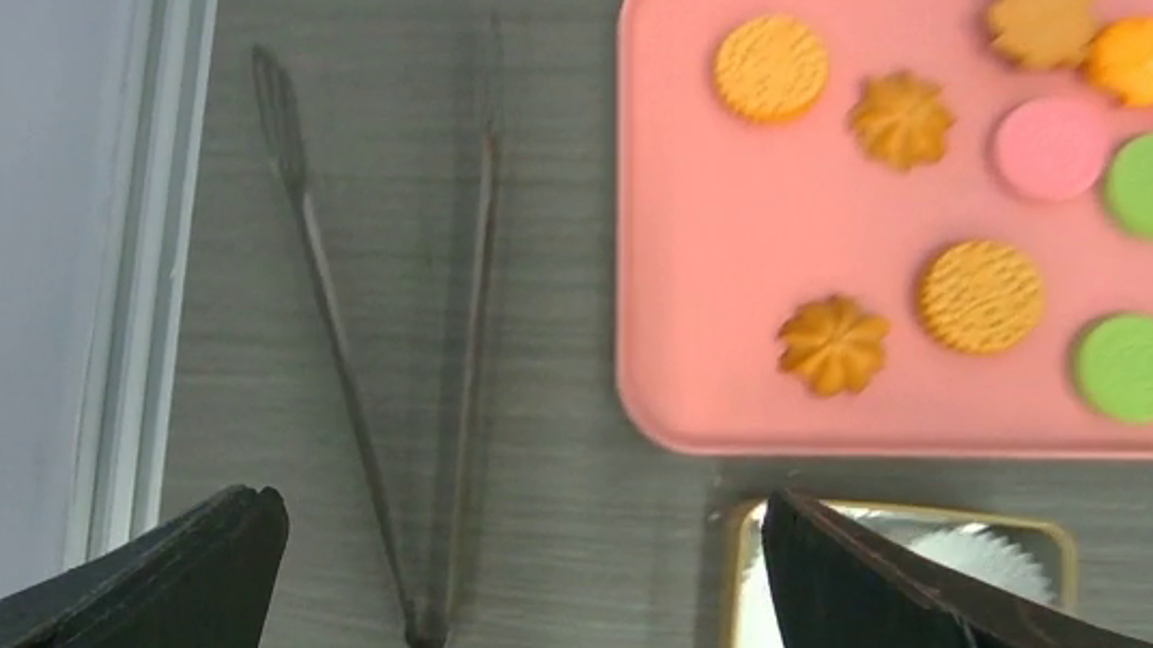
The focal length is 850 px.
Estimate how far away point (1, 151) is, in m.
0.352
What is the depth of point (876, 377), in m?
0.348
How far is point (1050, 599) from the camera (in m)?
0.298
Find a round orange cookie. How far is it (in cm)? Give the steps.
Position in the image: (981, 289)
Opposite edges: (919, 297), (1042, 297)
Apparent size = 1042 − 919 = 123 px
True size ≈ 4.8 cm
Depth = focal length × true size / apparent size = 850 × 4.8 / 123 = 33.2 cm
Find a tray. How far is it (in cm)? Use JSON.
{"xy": [747, 222], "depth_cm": 36.1}
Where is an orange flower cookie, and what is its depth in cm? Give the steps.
Position in the image: (833, 341)
Opposite edges: (795, 316), (874, 375)
Apparent size = √((874 − 795)² + (375 − 316)²) = 99 px
True size ≈ 4.0 cm
Depth = focal length × true size / apparent size = 850 × 4.0 / 99 = 34.3 cm
